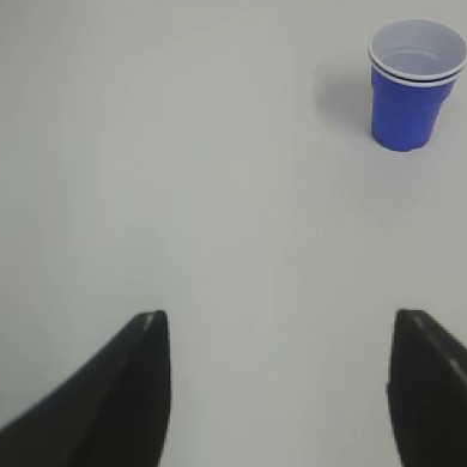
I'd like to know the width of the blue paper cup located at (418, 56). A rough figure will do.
Around 0.06 m, I'd say.
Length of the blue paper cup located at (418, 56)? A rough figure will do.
I make the blue paper cup located at (418, 56) about 0.10 m.
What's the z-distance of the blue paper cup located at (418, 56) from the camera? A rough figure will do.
That's 0.48 m.
